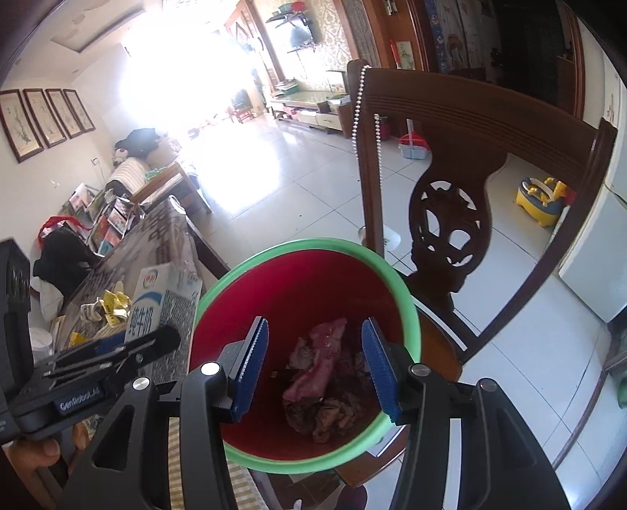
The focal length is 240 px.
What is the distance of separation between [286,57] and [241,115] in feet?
5.905

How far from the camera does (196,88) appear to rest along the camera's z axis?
326.2cm

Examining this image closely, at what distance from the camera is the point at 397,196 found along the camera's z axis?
1474 mm

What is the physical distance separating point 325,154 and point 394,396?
2324mm

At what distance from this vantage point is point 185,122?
363.2 cm

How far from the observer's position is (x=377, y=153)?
416 millimetres

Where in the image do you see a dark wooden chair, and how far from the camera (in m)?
[450, 219], 0.342 m

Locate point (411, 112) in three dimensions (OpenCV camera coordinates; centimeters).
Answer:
(14.6, -22.7, 28.7)

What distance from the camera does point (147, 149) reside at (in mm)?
2420

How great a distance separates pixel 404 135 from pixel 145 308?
2332 mm

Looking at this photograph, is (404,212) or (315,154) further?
(315,154)

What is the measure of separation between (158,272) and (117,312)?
308 millimetres

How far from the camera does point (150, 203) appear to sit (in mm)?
1717

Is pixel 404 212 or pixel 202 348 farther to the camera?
pixel 404 212

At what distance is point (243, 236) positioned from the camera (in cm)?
168.2

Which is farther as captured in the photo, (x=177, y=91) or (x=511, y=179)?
(x=177, y=91)

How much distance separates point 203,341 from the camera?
9.98 inches

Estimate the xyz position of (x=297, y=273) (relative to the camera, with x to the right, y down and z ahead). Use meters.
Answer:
(-0.020, 0.011, 0.301)

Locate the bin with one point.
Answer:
(407, 297)
